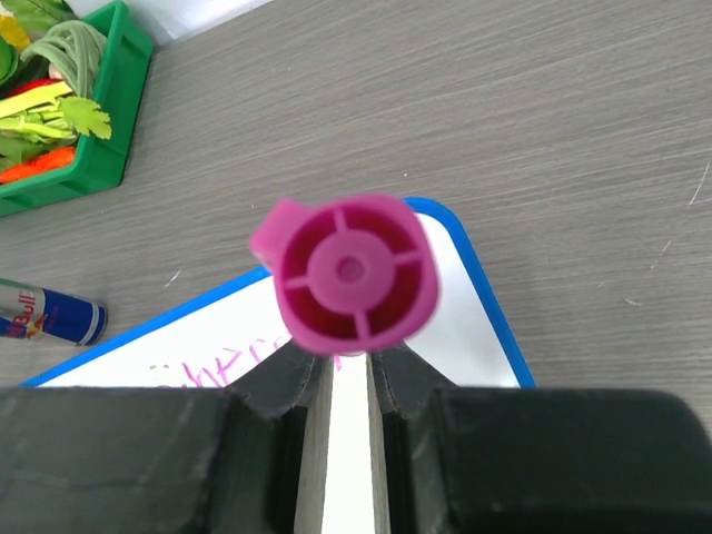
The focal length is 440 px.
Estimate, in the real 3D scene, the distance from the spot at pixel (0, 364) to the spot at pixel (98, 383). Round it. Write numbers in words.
forty-two centimetres
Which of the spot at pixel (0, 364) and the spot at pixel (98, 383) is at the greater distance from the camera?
the spot at pixel (0, 364)
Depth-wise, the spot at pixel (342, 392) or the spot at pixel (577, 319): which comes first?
the spot at pixel (342, 392)
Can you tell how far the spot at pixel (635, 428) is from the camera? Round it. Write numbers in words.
three centimetres
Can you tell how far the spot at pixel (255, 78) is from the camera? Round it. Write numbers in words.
forty-six centimetres
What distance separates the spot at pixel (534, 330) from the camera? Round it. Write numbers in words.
twenty-seven centimetres
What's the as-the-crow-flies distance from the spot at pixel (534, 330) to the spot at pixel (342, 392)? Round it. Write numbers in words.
fourteen centimetres
